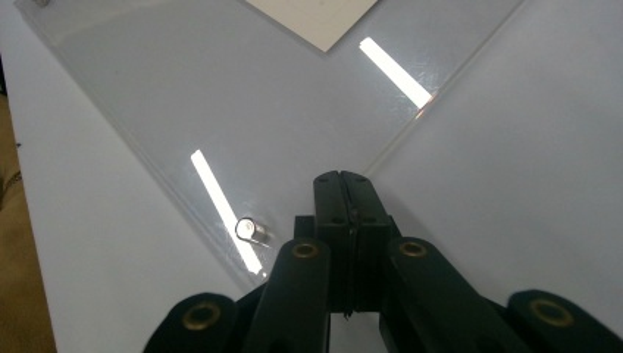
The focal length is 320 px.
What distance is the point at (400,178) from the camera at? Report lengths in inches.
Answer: The camera is 4.4 inches from the point at (400,178).
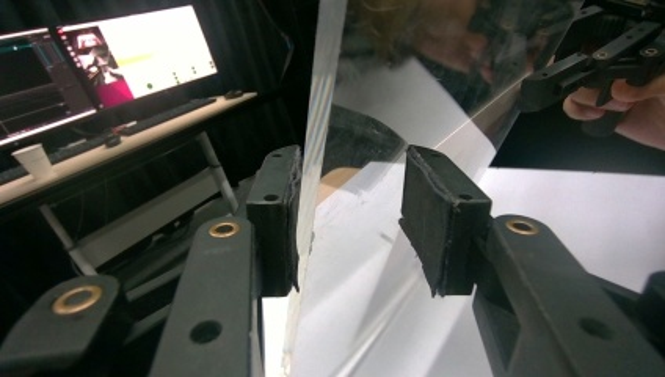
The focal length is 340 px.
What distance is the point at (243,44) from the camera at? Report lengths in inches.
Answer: The camera is 86.6 inches from the point at (243,44).
